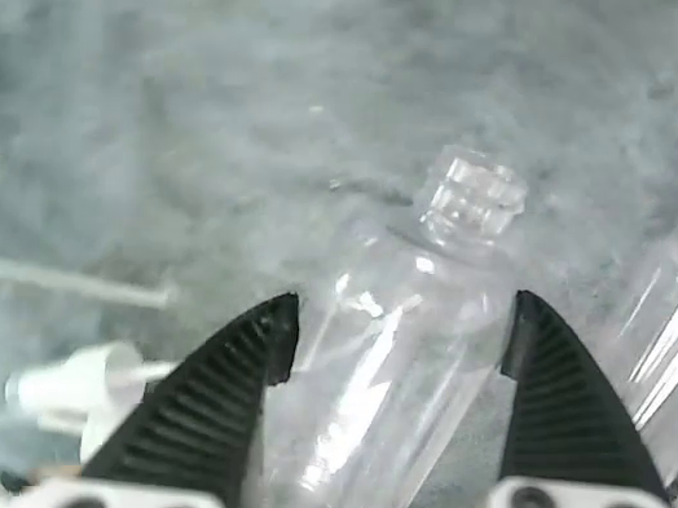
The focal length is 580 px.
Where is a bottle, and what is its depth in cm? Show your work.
Position in the image: (404, 343)
Opposite edges: (309, 301), (472, 399)
Apparent size = sqrt((472 - 309)^2 + (399 - 301)^2) = 190 px
Physical size ≈ 6.7 cm
Depth = focal length * physical size / apparent size = 580 * 6.7 / 190 = 20.5 cm
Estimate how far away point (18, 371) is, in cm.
20.7
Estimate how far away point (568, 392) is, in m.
0.101
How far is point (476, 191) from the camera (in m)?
0.179
